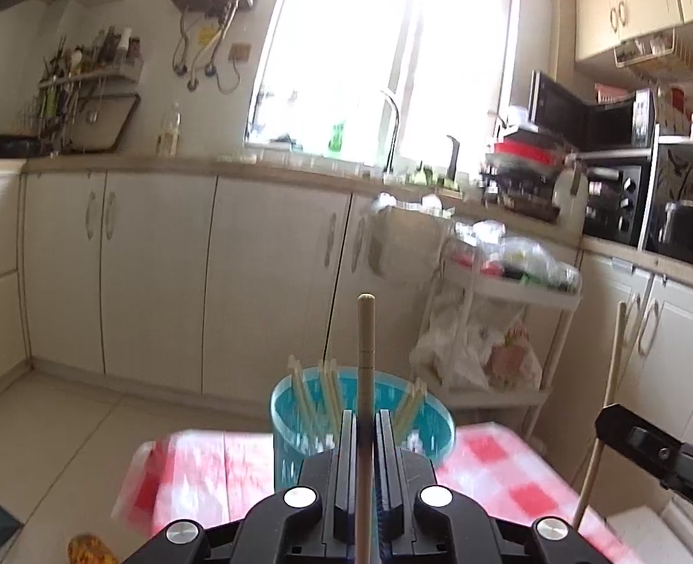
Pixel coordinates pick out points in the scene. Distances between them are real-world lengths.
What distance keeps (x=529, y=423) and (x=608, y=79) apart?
1580 millimetres

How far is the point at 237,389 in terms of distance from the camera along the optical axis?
1.121 meters

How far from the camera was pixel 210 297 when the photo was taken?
1.049 m

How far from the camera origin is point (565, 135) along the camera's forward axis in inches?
51.13

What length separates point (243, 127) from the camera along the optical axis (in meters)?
1.452

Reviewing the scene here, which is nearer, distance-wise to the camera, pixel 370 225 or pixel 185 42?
pixel 370 225

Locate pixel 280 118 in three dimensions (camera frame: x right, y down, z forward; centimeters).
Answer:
(-28.8, -71.7, 153.0)

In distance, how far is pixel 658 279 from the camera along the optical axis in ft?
2.340

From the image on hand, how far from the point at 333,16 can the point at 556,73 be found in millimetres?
1053

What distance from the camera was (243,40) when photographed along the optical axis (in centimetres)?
136.1

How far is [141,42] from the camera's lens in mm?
1287

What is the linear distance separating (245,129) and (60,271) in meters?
0.908

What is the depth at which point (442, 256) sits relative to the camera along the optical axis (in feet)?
2.986

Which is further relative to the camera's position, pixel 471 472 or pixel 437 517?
pixel 471 472

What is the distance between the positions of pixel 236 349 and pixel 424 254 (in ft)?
1.997

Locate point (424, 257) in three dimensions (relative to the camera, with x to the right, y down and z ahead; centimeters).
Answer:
(18.6, -6.0, 90.2)

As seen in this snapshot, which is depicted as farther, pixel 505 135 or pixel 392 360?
pixel 505 135
